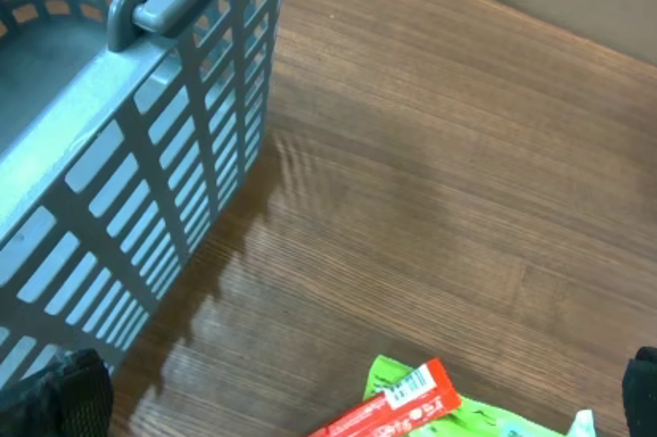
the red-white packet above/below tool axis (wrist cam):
20 centimetres down.
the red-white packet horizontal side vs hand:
Right.
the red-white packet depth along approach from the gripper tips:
17 centimetres.
